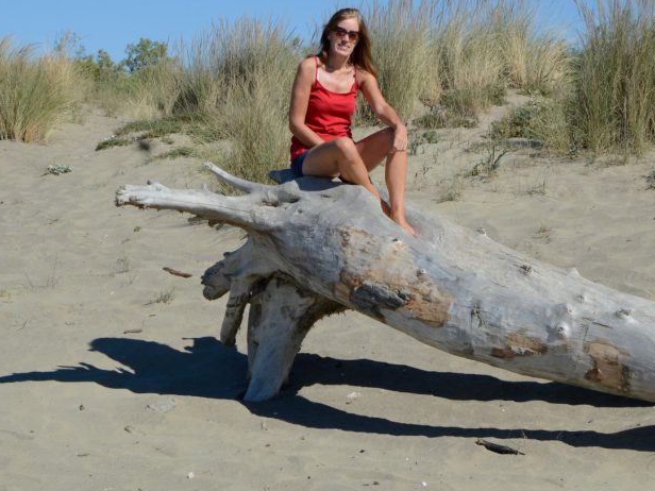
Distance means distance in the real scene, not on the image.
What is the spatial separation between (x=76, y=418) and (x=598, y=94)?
5.80m

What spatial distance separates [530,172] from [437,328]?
4665 millimetres

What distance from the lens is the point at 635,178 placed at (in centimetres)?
805

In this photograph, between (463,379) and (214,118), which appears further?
(214,118)

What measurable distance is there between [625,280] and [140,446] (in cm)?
345

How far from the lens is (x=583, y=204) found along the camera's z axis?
25.3 ft

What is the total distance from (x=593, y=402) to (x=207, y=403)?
75.0 inches

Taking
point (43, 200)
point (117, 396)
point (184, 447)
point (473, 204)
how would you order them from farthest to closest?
1. point (43, 200)
2. point (473, 204)
3. point (117, 396)
4. point (184, 447)

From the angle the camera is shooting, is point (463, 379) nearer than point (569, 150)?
Yes

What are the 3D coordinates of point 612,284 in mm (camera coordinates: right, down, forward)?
(1855, 252, 6253)

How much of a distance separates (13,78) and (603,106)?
847cm

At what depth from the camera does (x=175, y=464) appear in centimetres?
399

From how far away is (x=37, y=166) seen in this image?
1219cm

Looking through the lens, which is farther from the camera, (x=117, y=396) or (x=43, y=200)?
(x=43, y=200)

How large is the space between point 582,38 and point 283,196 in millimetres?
5297

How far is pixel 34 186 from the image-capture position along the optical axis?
11.0 m

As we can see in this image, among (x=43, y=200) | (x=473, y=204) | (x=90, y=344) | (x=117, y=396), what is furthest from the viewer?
(x=43, y=200)

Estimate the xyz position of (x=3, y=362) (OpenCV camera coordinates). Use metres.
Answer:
(-1.85, 0.67, 5.65)

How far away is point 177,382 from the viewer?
5389 mm

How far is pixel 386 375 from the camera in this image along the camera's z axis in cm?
532

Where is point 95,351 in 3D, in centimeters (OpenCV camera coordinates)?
(-138, 63, 584)

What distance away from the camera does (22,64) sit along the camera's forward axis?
13.9 meters

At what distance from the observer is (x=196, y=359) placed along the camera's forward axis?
5.77 m
